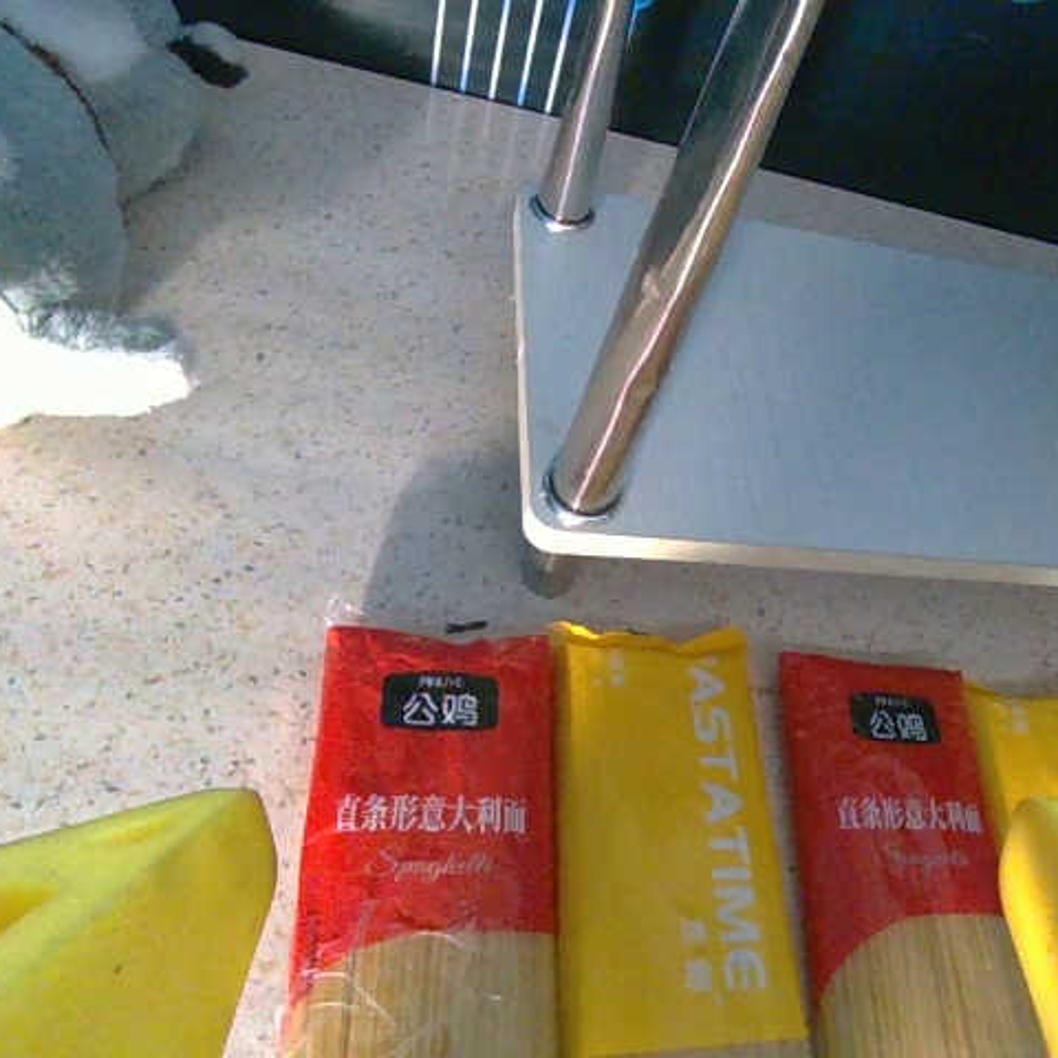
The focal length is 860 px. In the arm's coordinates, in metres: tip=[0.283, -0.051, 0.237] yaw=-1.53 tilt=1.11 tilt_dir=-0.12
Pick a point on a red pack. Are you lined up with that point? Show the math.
Red pack: at (426, 909)
Where the gripper would land, going straight down: (430, 1014)
Offset right in the image: about -0.006 m
Offset up in the image: about 0.028 m
Image right, in the arm's axes = (cos(yaw), sin(yaw)) = (cos(-1.53), sin(-1.53)) = (0.041, -0.999)
Image up, in the arm's axes = (-sin(yaw), cos(yaw)) = (0.999, 0.041)
Move = offset right * image right + offset up * image up = -0.006 * (0.041, -0.999) + 0.028 * (0.999, 0.041) = (0.028, 0.007) m
Target = tip + move = (0.283, -0.051) + (0.028, 0.007) = (0.311, -0.044) m
Distance to move = sqrt(0.028^2 + 0.007^2) = 0.029 m
Lined up (within 0.02 m)? 0.029 >= 0.02, so no
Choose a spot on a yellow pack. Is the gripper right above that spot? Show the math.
Yellow pack: at (675, 926)
Where the gripper would land, going straight down: (430, 1014)
Offset right in the image: about 0.077 m
Offset up in the image: about 0.029 m
Image right, in the arm's axes = (cos(yaw), sin(yaw)) = (cos(-1.53), sin(-1.53)) = (0.041, -0.999)
Image up, in the arm's axes = (-sin(yaw), cos(yaw)) = (0.999, 0.041)
Move = offset right * image right + offset up * image up = 0.077 * (0.041, -0.999) + 0.029 * (0.999, 0.041) = (0.032, -0.076) m
Target = tip + move = (0.283, -0.051) + (0.032, -0.076) = (0.315, -0.127) m
Distance to move = sqrt(0.032^2 + (-0.076)^2) = 0.082 m
Lined up (within 0.02 m)? 0.082 >= 0.02, so no
